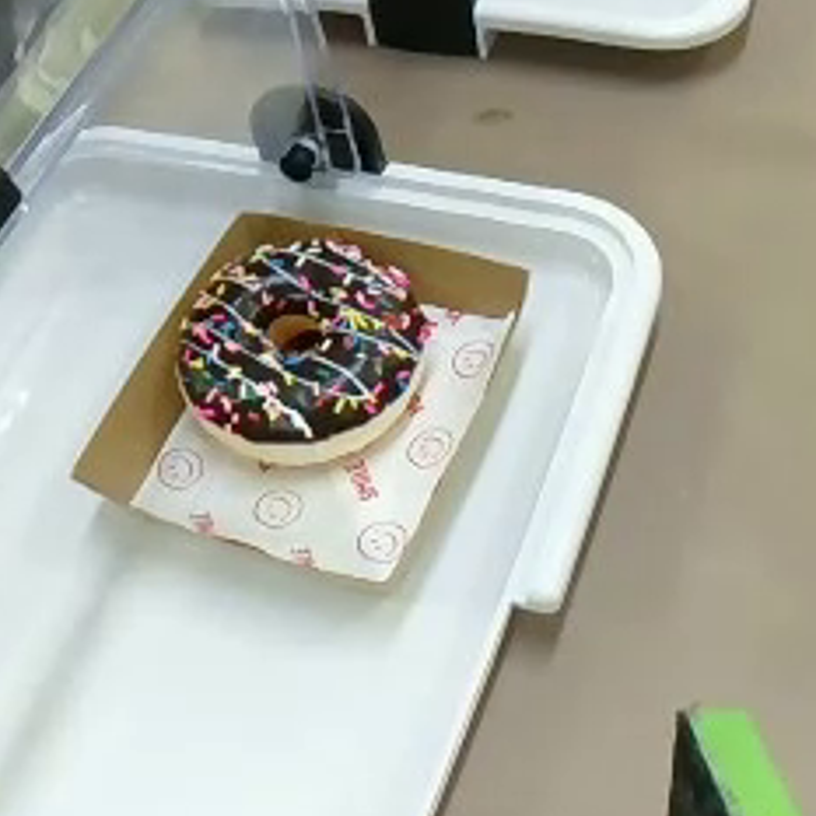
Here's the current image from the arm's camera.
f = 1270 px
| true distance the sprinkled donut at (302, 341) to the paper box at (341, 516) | 68 mm |
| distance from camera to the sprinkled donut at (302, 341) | 469 mm |
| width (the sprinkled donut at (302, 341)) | 90 mm |
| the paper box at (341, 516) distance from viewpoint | 444 mm |
